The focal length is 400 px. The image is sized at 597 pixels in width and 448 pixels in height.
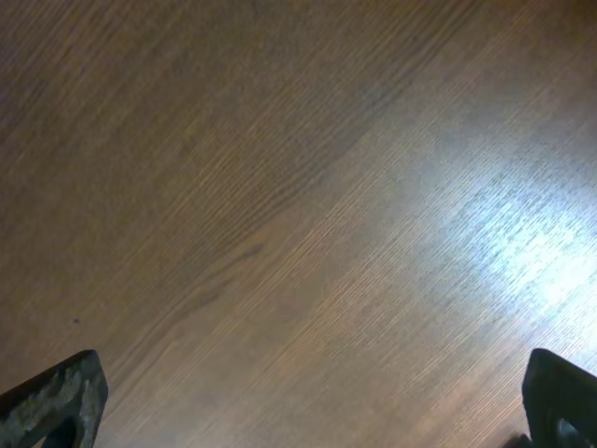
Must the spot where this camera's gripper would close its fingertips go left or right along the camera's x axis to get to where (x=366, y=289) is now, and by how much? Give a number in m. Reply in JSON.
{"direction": "right", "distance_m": 0.052}

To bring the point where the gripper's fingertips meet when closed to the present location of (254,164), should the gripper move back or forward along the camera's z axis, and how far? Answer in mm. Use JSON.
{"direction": "forward", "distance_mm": 206}

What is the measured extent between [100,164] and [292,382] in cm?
23.1

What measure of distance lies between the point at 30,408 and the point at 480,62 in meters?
0.326

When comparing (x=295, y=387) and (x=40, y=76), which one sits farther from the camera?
(x=295, y=387)

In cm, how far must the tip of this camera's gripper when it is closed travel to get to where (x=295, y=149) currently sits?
22.4

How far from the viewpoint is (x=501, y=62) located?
0.967ft

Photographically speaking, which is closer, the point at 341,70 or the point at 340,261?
the point at 341,70

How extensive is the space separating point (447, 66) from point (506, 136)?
0.240 feet

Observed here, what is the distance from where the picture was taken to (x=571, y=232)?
1.088ft

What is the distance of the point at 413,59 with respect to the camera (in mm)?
290

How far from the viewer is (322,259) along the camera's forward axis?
0.322 m

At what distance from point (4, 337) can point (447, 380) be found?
1.203 ft

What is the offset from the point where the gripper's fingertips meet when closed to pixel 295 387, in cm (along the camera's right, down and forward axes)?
(-0.6, 10.6, 25.3)

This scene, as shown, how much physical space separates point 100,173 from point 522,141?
322 mm

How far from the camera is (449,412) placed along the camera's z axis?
0.367 m

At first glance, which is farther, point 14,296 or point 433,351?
point 433,351

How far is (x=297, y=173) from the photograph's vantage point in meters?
0.305

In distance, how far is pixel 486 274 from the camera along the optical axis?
335 millimetres

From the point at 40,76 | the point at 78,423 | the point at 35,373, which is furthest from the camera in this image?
the point at 35,373

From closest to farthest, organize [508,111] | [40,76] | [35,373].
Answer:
[40,76], [508,111], [35,373]

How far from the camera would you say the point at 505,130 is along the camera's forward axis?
30.7 cm

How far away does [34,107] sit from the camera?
0.925ft

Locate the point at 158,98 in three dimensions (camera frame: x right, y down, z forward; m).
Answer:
(-0.097, -0.087, 0.286)

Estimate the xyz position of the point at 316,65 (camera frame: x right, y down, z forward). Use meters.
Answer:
(0.013, -0.113, 0.287)

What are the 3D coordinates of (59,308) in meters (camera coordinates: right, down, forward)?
(-0.183, 0.064, 0.317)

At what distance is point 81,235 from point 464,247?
29.9 centimetres
